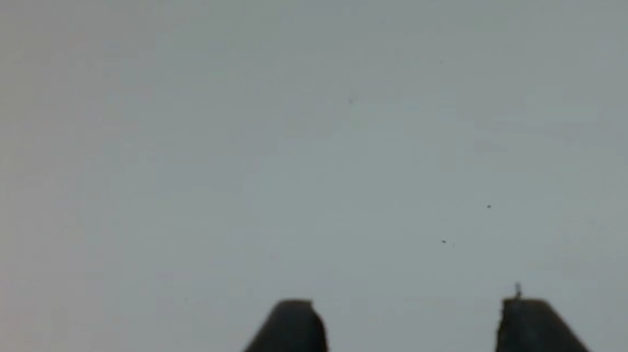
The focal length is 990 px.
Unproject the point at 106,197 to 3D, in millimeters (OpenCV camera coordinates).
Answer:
(-76, 8, 373)

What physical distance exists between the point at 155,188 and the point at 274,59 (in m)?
0.08

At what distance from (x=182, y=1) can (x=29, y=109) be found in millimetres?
91

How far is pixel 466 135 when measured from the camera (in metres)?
0.37

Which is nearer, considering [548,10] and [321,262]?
[321,262]

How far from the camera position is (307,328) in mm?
107

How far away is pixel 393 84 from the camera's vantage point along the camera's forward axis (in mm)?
398

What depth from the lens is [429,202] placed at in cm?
34.3

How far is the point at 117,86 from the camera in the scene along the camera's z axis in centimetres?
42.6

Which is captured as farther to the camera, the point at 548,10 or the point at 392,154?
the point at 548,10

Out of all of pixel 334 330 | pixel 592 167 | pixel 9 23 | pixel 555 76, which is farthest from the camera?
pixel 9 23

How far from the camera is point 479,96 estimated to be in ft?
1.26

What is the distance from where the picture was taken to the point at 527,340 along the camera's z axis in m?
0.10

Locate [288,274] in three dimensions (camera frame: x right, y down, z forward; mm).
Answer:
(-8, 32, 329)

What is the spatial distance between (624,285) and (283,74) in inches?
6.82

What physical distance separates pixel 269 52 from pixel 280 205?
9.6 cm

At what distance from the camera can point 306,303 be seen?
31.9 cm

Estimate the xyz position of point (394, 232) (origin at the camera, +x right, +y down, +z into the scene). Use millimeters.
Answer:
(27, 19, 336)

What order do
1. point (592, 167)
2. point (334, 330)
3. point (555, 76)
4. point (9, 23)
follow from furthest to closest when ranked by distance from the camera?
point (9, 23)
point (555, 76)
point (592, 167)
point (334, 330)

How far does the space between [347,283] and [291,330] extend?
217mm

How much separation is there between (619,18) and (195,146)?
0.601 ft

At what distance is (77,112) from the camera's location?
16.36 inches

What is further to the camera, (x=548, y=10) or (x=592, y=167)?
(x=548, y=10)
